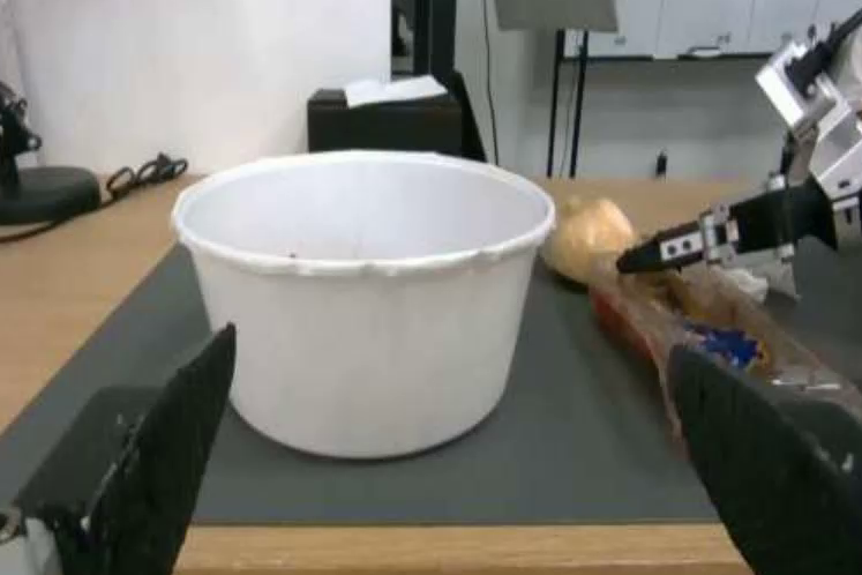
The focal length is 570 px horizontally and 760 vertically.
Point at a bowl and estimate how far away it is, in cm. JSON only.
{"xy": [366, 290], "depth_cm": 26.9}
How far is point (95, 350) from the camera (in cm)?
41.2
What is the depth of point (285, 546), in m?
0.280
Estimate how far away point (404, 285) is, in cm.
27.2
